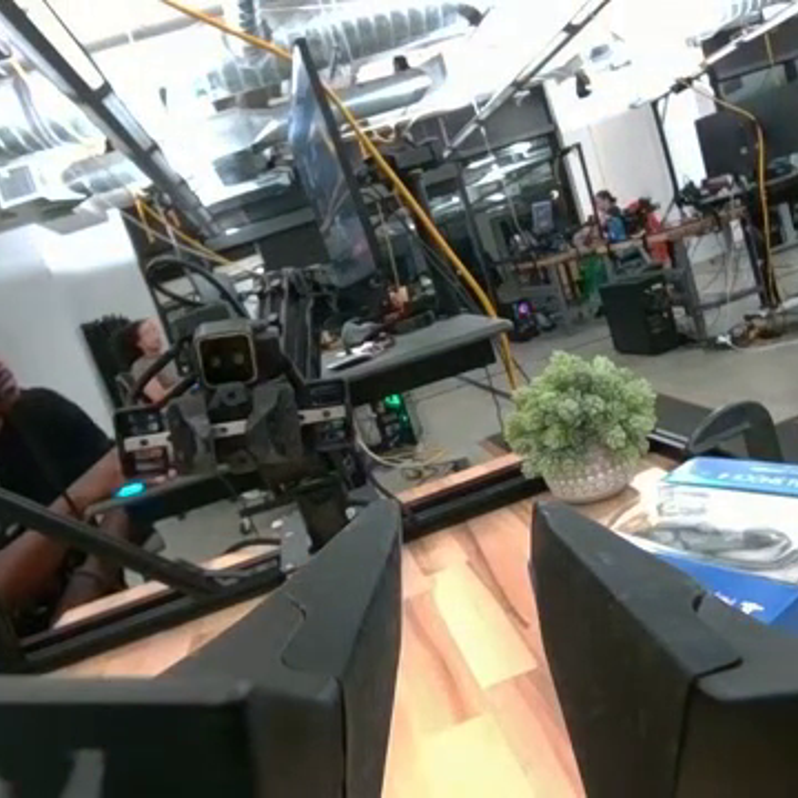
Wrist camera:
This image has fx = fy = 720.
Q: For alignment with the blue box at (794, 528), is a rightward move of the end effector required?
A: yes
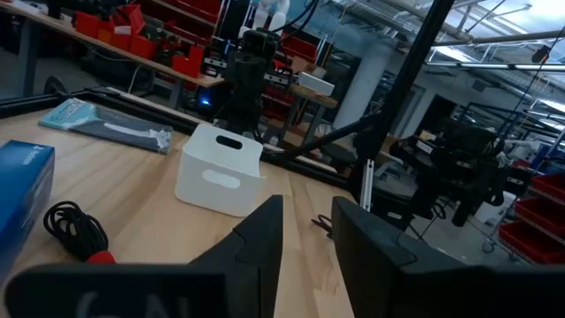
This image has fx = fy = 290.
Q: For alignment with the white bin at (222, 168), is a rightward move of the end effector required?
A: no
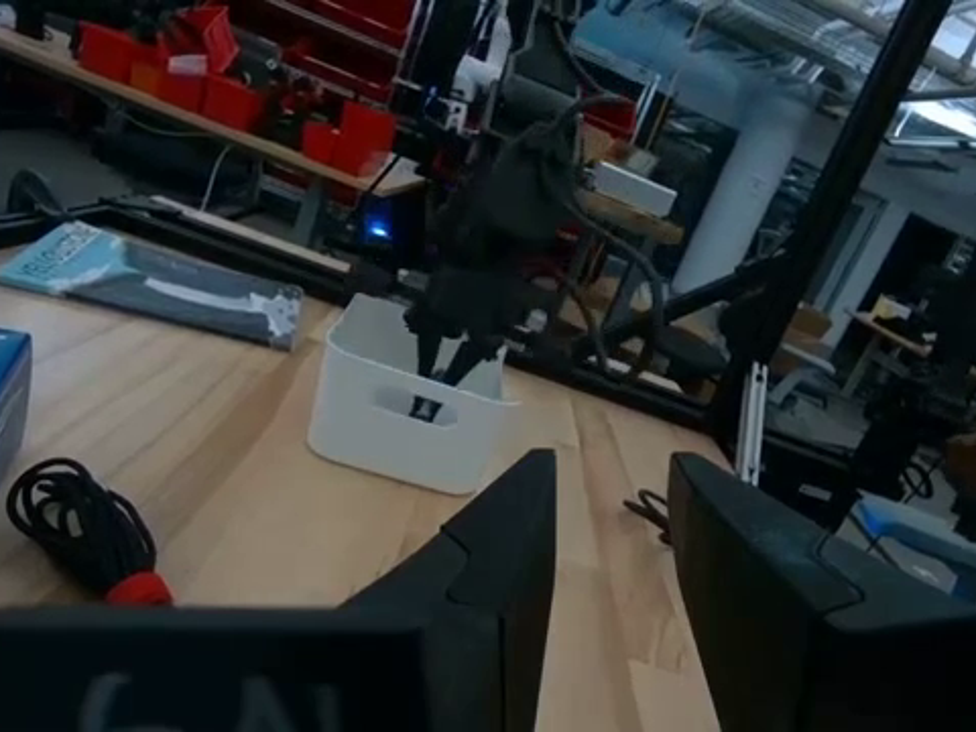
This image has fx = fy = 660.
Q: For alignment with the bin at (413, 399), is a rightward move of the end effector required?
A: no
